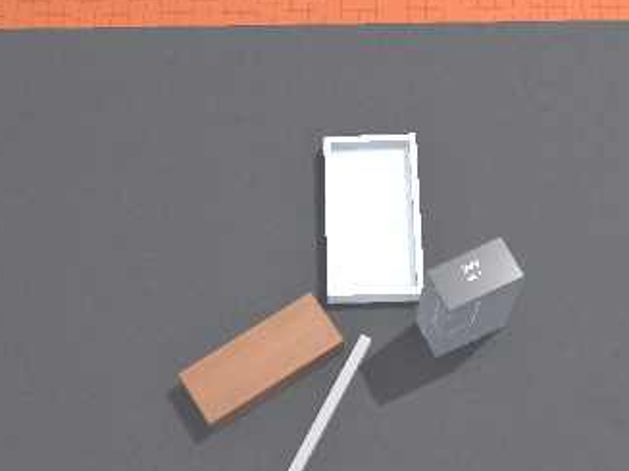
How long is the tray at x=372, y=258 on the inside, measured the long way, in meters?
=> 0.143 m
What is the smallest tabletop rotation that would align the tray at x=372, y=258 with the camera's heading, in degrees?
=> 3 degrees
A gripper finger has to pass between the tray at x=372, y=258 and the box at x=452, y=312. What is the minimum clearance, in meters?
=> 0.014 m
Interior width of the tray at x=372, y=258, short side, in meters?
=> 0.072 m
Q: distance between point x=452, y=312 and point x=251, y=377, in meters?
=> 0.185 m
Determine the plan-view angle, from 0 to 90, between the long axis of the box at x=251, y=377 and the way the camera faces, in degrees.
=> 61 degrees
